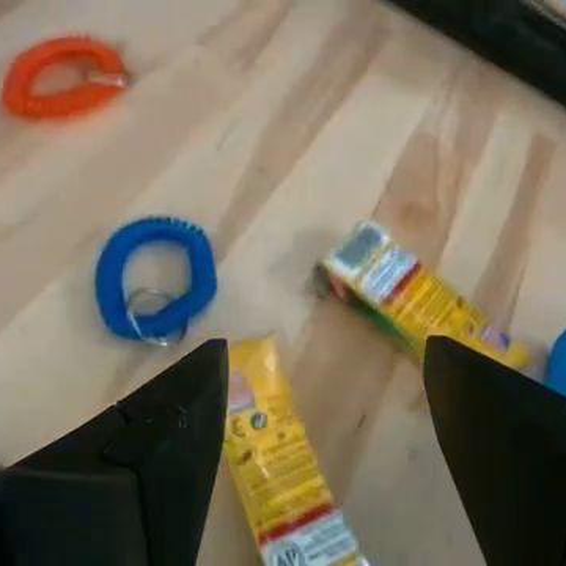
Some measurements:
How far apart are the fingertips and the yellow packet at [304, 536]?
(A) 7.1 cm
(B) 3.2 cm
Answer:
A
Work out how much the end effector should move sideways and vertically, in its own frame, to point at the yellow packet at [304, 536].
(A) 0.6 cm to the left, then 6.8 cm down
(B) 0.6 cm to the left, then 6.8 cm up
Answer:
A
